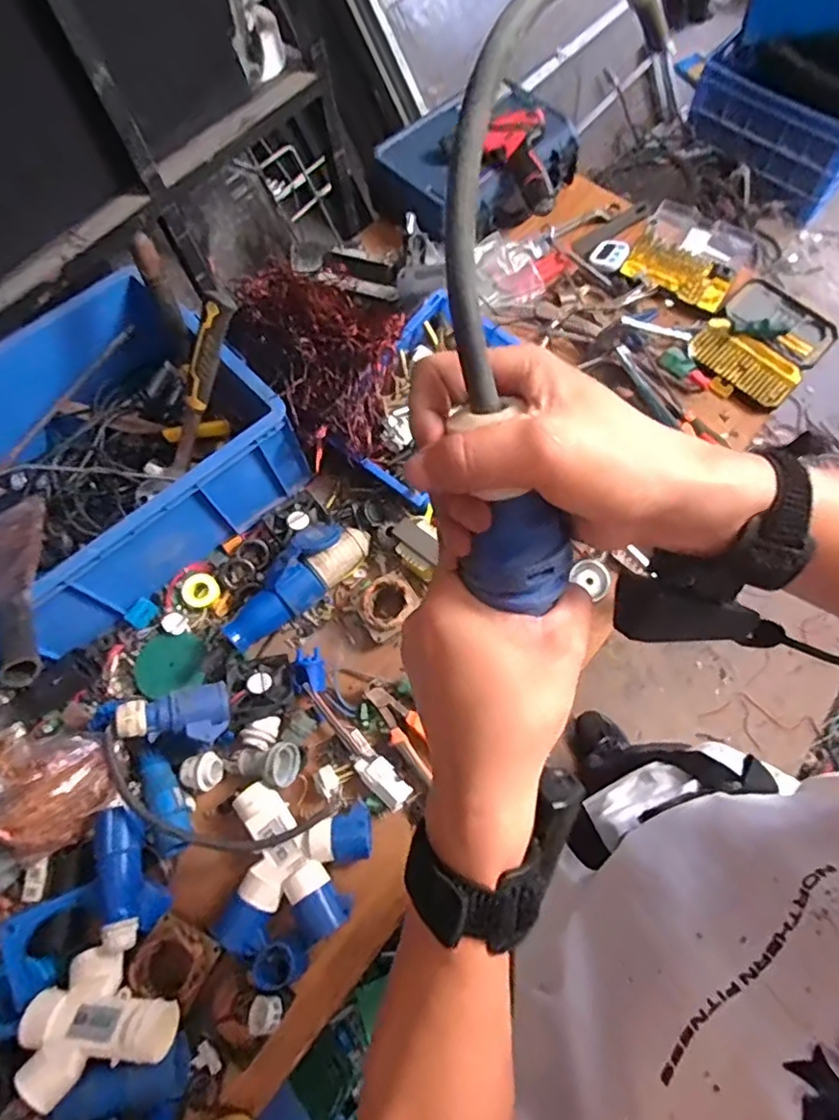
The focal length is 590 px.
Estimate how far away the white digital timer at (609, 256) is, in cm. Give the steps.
Edge pixels: (588, 255), (629, 255)
Actual size ≈ 7.4 cm
Size in pixels = 629 − 588 = 41 px
Distance = focal length × actual size / size in pixels = 590 × 7.4 / 41 = 106.5 cm
